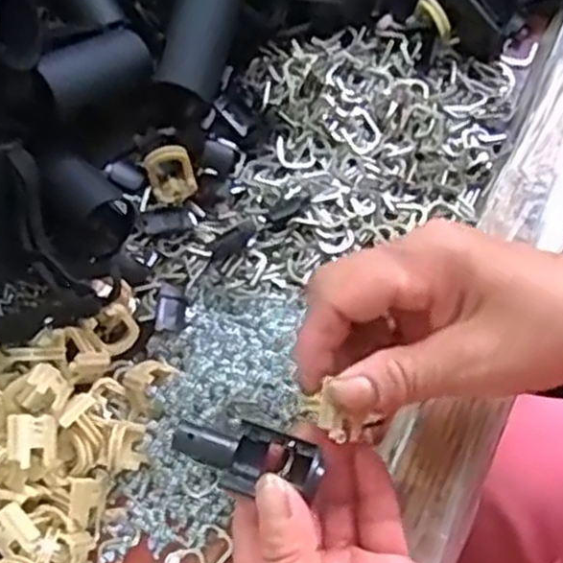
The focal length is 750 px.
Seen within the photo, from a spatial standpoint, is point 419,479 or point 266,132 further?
point 266,132

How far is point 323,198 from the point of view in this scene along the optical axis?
368 millimetres

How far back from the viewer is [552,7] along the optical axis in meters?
0.421

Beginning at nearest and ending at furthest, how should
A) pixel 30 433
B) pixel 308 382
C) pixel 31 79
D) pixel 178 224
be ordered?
pixel 308 382 < pixel 30 433 < pixel 31 79 < pixel 178 224

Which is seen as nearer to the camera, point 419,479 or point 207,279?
point 419,479

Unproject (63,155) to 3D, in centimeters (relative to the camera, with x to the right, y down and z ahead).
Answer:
(-9.9, -5.5, 35.7)

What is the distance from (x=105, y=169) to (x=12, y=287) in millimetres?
73

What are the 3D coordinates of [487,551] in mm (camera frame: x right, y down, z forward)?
(124, 163, 427)

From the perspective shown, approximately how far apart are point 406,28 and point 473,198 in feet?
0.310

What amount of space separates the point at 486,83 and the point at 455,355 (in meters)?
0.200

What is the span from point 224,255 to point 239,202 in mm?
34

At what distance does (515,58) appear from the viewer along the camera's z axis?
1.352 ft

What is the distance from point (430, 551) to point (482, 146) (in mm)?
198

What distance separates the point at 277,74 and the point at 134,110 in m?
0.073

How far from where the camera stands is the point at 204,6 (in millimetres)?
382

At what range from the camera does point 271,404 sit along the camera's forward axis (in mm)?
329

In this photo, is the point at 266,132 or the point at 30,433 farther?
the point at 266,132

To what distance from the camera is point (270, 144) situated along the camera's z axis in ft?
1.272

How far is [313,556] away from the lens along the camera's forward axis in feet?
0.753

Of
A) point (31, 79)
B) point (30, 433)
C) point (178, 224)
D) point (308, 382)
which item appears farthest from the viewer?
point (178, 224)

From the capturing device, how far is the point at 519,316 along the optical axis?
24.6cm

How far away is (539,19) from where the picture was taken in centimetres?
42.2

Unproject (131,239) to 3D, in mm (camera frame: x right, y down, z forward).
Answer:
(-73, -19, 377)
